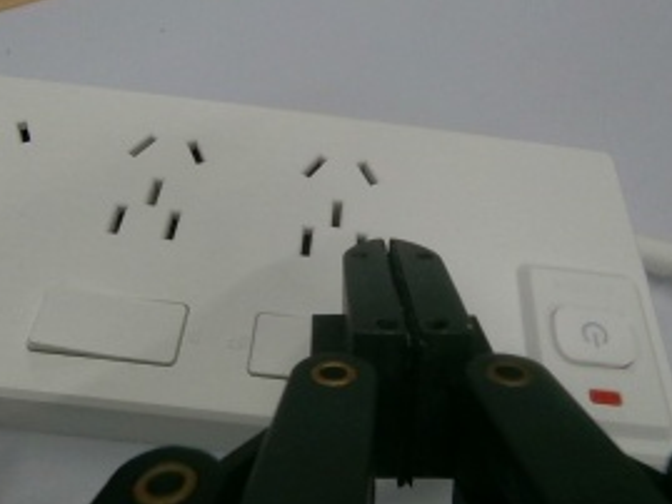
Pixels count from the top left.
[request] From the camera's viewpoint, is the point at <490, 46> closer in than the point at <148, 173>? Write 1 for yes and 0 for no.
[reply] 0
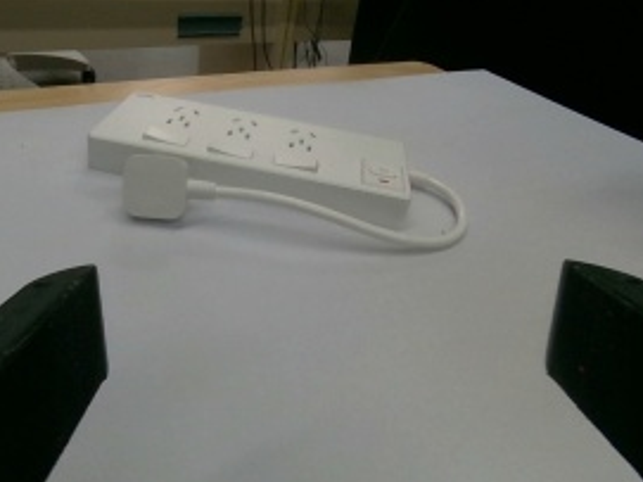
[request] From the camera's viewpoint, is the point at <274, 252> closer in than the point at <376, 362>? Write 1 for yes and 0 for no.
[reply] 0
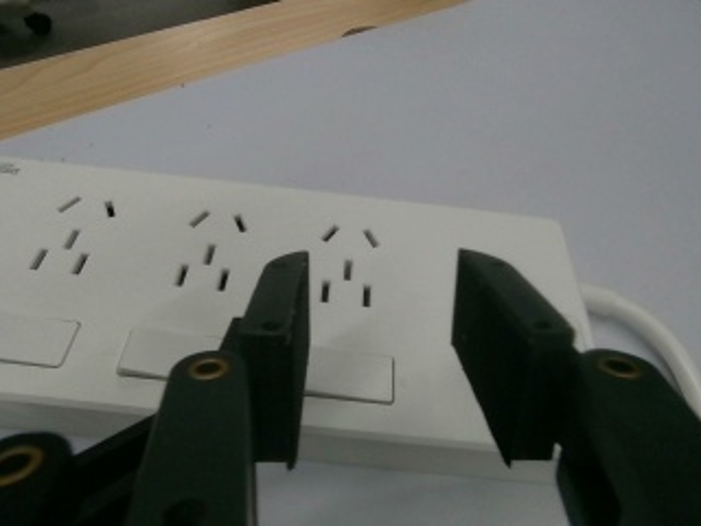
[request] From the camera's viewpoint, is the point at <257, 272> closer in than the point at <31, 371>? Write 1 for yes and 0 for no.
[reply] 0
